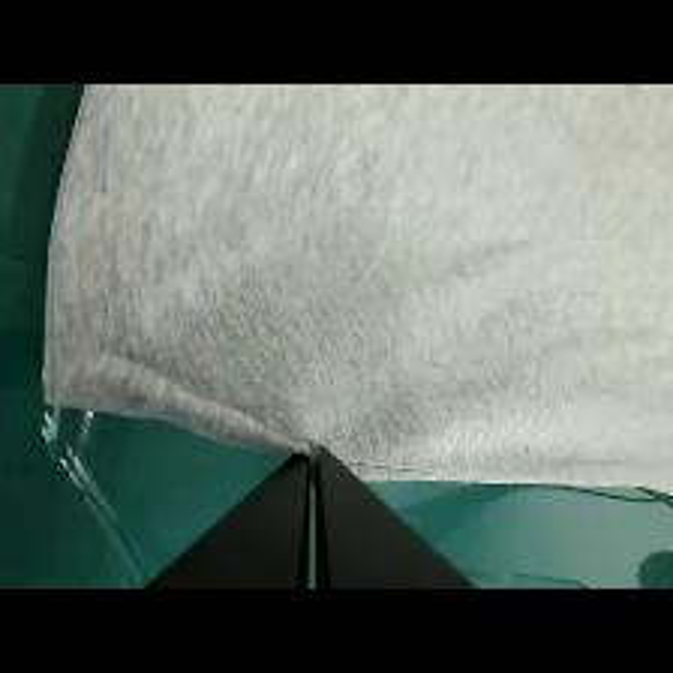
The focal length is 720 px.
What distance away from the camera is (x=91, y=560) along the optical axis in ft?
0.768

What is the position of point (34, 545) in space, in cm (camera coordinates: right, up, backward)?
(-8.6, -6.1, -22.2)

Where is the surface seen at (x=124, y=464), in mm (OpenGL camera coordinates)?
(-61, -37, -231)

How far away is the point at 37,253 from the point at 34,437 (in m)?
0.055

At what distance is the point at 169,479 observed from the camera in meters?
0.241

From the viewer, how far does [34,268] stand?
201 millimetres

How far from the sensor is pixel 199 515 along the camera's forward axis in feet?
0.821

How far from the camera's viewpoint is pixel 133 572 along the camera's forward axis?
24.3cm

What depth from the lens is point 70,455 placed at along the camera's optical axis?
221 millimetres

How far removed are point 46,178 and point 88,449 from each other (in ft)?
0.269

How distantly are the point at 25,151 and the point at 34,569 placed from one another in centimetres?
12.6

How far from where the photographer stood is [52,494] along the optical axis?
221 millimetres

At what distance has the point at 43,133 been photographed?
0.192 m

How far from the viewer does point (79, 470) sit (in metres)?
0.224

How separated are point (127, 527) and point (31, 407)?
2.14 inches

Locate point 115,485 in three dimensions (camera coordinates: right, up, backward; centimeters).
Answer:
(-6.4, -4.4, -23.2)

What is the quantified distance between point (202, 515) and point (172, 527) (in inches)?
0.43
